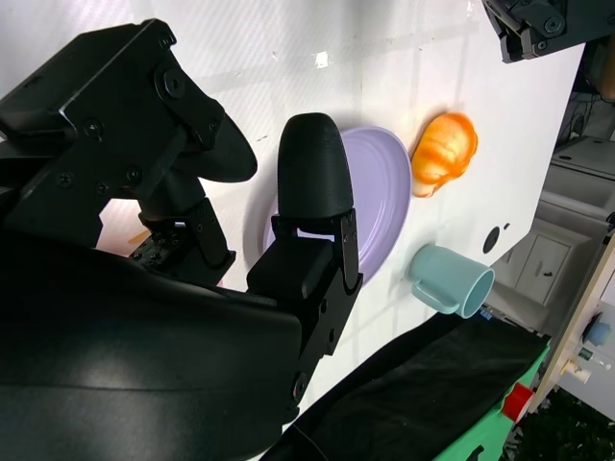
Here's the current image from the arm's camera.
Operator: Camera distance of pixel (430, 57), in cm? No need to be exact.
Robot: It's roughly 39cm from the lens.
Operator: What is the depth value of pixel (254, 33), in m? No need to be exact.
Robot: Looks like 0.26m.
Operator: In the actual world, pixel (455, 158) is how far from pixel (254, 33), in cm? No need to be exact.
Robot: Roughly 27cm in a straight line.
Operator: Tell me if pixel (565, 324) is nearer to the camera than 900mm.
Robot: No
